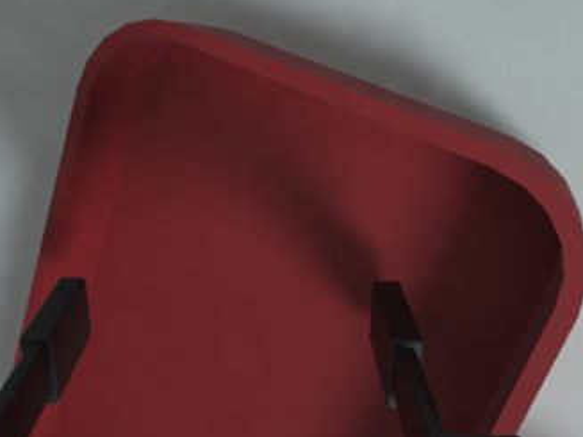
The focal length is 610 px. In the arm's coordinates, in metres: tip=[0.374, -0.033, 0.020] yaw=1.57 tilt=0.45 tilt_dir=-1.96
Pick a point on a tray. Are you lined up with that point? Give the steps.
Tray: at (277, 272)
Where the gripper would land: (266, 281)
Offset right in the image ≈ 0.003 m
Offset up in the image ≈ 0.003 m
Image right, in the arm's axes = (cos(yaw), sin(yaw)) = (cos(1.57), sin(1.57)) = (0.001, 1.000)
Image up, in the arm's axes = (-sin(yaw), cos(yaw)) = (-1.000, 0.001)
Move = offset right × image right + offset up × image up = 0.003 × (0.001, 1.000) + 0.003 × (-1.000, 0.001) = (-0.003, 0.003) m
New position = tip + move = (0.374, -0.033) + (-0.003, 0.003) = (0.371, -0.030) m
Distance to move = √((-0.003)² + 0.003²) = 0.004 m
Lined up (within 0.02 m)? 0.004 < 0.02, so yes
